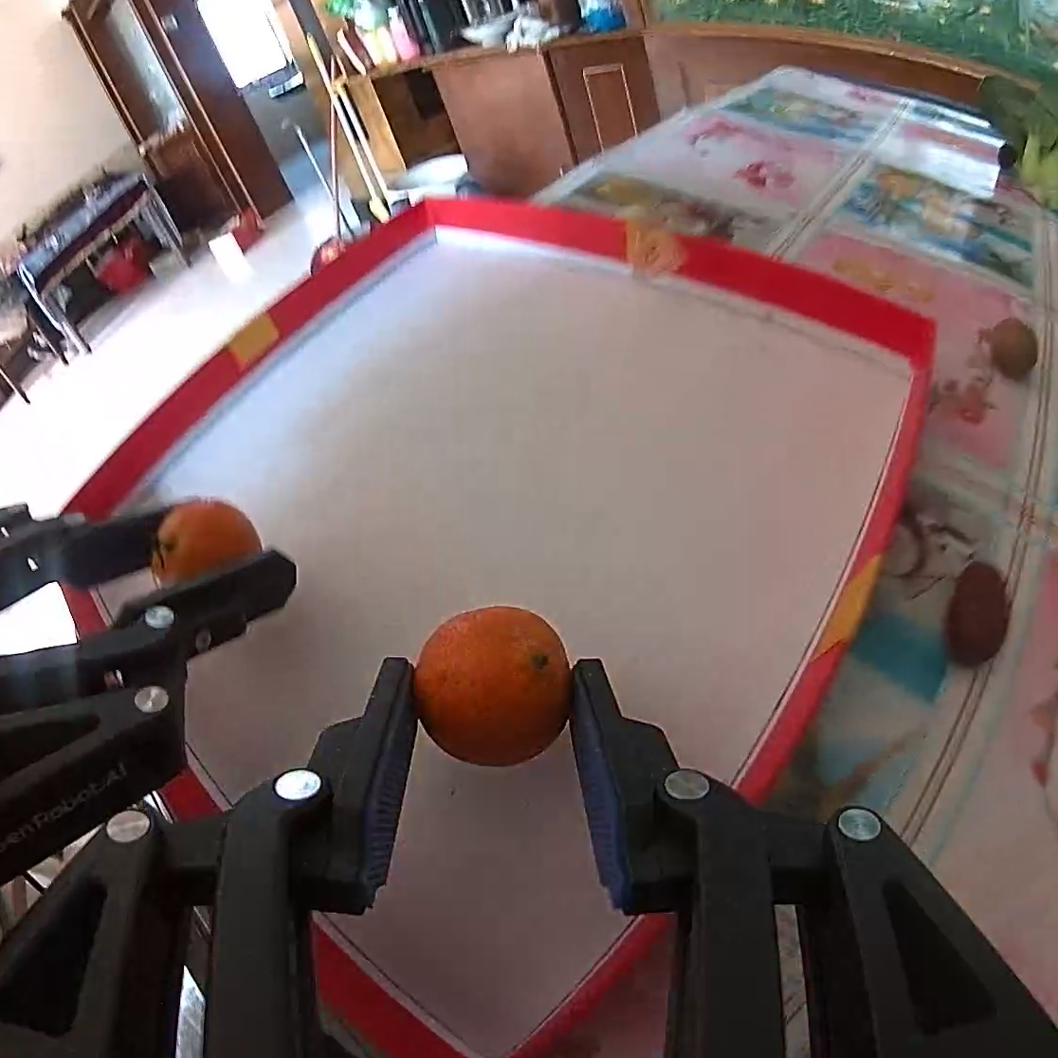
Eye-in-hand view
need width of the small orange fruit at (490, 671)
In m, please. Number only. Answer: 0.031
